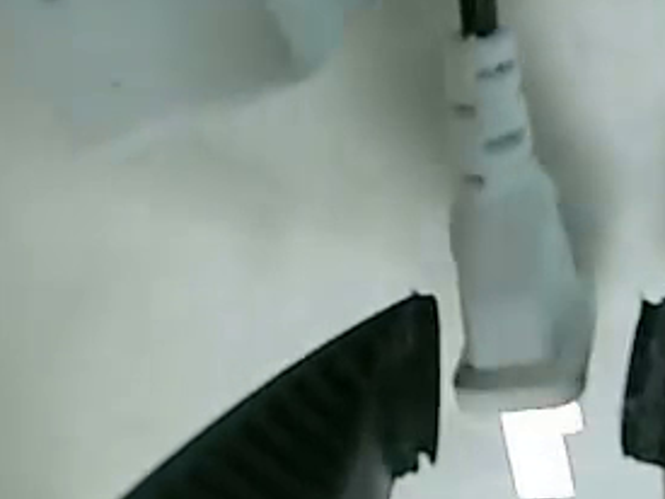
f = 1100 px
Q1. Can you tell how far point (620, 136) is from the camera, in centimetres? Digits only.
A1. 12.1

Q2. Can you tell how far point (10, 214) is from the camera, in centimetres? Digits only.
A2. 14.8

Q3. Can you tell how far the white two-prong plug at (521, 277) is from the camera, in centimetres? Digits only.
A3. 12.0

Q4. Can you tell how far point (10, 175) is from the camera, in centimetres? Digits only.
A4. 14.5

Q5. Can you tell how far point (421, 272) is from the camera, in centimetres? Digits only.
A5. 13.9

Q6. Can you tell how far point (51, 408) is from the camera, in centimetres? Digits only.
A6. 16.7

